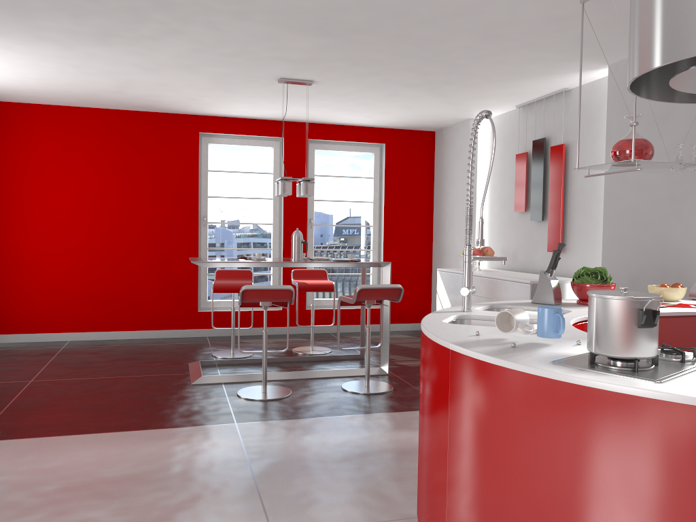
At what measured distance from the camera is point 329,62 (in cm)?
478

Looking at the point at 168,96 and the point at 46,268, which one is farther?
the point at 46,268

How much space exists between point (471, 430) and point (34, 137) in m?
6.31

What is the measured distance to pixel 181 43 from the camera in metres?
4.37

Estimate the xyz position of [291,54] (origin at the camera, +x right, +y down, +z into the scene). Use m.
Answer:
(-0.43, -1.58, 4.60)

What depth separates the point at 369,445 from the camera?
11.6 feet

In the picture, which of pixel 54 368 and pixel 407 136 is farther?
pixel 407 136

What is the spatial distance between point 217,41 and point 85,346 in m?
3.74

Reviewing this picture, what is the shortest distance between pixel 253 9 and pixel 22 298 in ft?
15.1

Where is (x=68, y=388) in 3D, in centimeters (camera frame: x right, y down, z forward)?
(-218, 100, 471)

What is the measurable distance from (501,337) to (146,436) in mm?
2439

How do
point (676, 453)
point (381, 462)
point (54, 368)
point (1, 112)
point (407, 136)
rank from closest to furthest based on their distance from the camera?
point (676, 453) < point (381, 462) < point (54, 368) < point (1, 112) < point (407, 136)

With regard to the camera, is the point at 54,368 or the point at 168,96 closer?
the point at 54,368

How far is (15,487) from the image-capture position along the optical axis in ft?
9.45

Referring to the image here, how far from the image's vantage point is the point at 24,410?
412 centimetres

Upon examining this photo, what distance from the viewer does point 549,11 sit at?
363 centimetres

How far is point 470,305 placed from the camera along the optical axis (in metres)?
2.84

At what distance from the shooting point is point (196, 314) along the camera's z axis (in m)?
7.11

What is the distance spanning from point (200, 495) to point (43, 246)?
189 inches

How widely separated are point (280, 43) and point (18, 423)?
310 cm

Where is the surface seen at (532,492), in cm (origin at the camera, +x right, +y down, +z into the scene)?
(51, 63, 165)

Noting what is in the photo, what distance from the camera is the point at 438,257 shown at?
7.76 m

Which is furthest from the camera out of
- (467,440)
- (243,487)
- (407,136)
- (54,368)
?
(407,136)
